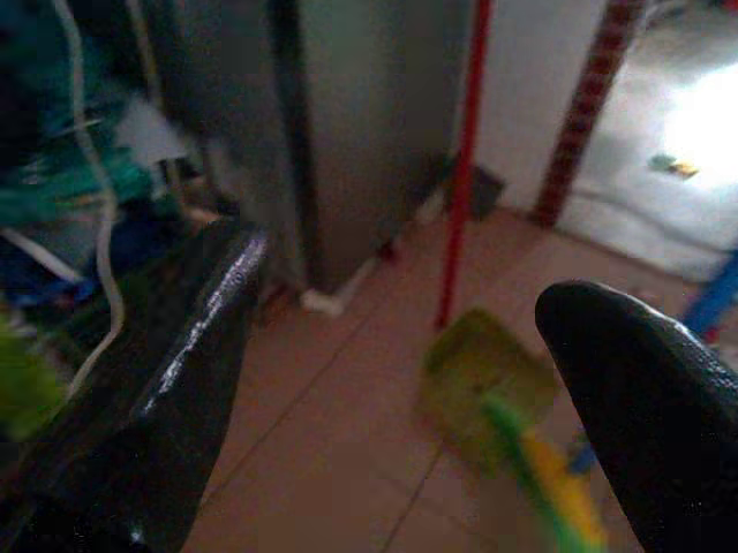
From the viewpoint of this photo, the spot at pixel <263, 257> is 0.093 m away.
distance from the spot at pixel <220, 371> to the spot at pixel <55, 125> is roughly 0.784 m
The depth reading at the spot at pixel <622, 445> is 0.074 m.
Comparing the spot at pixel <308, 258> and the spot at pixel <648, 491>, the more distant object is the spot at pixel <308, 258>.
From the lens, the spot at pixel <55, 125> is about 0.679 m away.
